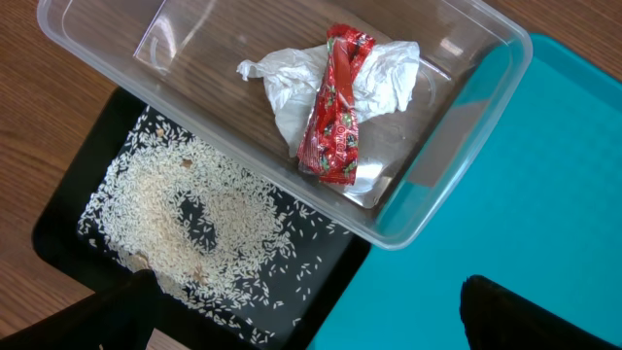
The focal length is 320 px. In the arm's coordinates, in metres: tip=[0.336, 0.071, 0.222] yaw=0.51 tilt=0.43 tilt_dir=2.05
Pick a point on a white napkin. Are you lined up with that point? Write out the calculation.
White napkin: at (290, 69)
Going straight down, the gripper lands at: (307, 204)
Error right in the picture: about -0.017 m
Error up in the picture: about 0.117 m
Picture right, in the arm's axes = (cos(yaw), sin(yaw)) = (cos(0.51), sin(0.51)) = (0.873, 0.488)
Picture up, in the arm's axes = (-sin(yaw), cos(yaw)) = (-0.488, 0.873)
Move = error right * picture right + error up * picture up = -0.017 * (0.873, 0.488) + 0.117 * (-0.488, 0.873) = (-0.072, 0.094) m
Goal = tip + move = (0.336, 0.071) + (-0.072, 0.094) = (0.264, 0.165) m
Length of the move = sqrt((-0.072)^2 + 0.094^2) = 0.118 m
Lined up (within 0.02 m)? 0.118 >= 0.02, so no
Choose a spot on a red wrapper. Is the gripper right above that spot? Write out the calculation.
Red wrapper: at (328, 145)
Going straight down, the gripper lands at: (307, 204)
Error right in the picture: about 0.016 m
Error up in the picture: about 0.056 m
Picture right, in the arm's axes = (cos(yaw), sin(yaw)) = (cos(0.51), sin(0.51)) = (0.873, 0.488)
Picture up, in the arm's axes = (-sin(yaw), cos(yaw)) = (-0.488, 0.873)
Move = error right * picture right + error up * picture up = 0.016 * (0.873, 0.488) + 0.056 * (-0.488, 0.873) = (-0.013, 0.057) m
Goal = tip + move = (0.336, 0.071) + (-0.013, 0.057) = (0.323, 0.128) m
Length of the move = sqrt((-0.013)^2 + 0.057^2) = 0.058 m
Lined up (within 0.02 m)? 0.058 >= 0.02, so no
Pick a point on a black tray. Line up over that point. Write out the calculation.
Black tray: at (91, 268)
Going straight down, the gripper lands at: (307, 204)
Error right in the picture: about -0.215 m
Error up in the picture: about -0.067 m
Picture right, in the arm's axes = (cos(yaw), sin(yaw)) = (cos(0.51), sin(0.51)) = (0.873, 0.488)
Picture up, in the arm's axes = (-sin(yaw), cos(yaw)) = (-0.488, 0.873)
Move = error right * picture right + error up * picture up = -0.215 * (0.873, 0.488) + (-0.067) * (-0.488, 0.873) = (-0.155, -0.163) m
Goal = tip + move = (0.336, 0.071) + (-0.155, -0.163) = (0.181, -0.092) m
Length of the move = sqrt((-0.155)^2 + (-0.163)^2) = 0.225 m
Lined up already (within 0.02 m)? 0.225 >= 0.02, so no
